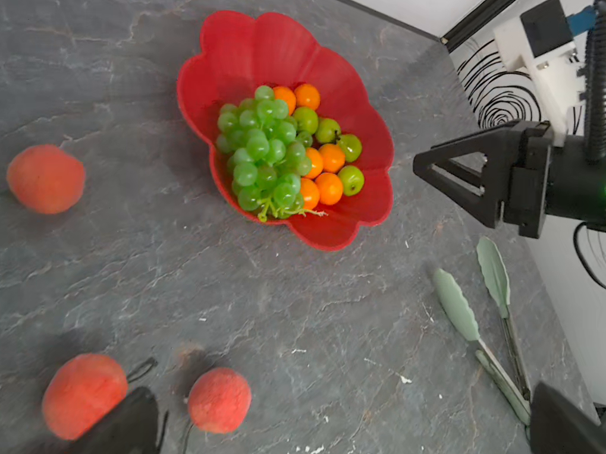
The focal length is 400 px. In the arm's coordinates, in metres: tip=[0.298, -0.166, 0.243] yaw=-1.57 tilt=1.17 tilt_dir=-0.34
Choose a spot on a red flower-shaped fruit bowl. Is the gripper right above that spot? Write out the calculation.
Red flower-shaped fruit bowl: pixel (273, 50)
Where the gripper would land: (105, 441)
Error right in the image ≈ 0.060 m
Error up in the image ≈ 0.350 m
Image right, in the arm's axes = (cos(yaw), sin(yaw)) = (cos(-1.57), sin(-1.57)) = (0.001, -1.000)
Image up, in the arm's axes = (-sin(yaw), cos(yaw)) = (1.000, 0.001)
Move = error right · image right + error up · image up = 0.060 · (0.001, -1.000) + 0.350 · (1.000, 0.001) = (0.350, -0.060) m
New position = tip + move = (0.298, -0.166) + (0.350, -0.060) = (0.648, -0.226) m
Distance to move = √(0.350² + (-0.060)²) = 0.355 m
Lined up (within 0.02 m)? 0.355 ≥ 0.02, so no
